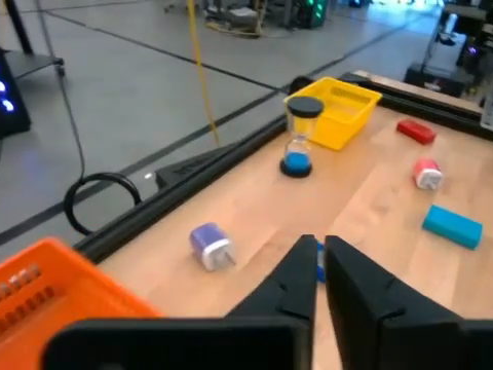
1. If one arm comes in from the left edge of the photo and another from the right, which arm is nearer to the orange tray at x=45, y=291, right or left?
left
2. If the camera wanted to lean toward the blue block at x=445, y=222, which way would it lean, right or left?
right
3. Turning the image 90 degrees counterclockwise, in which half would the blue block at x=445, y=222 land, bottom or top?
top
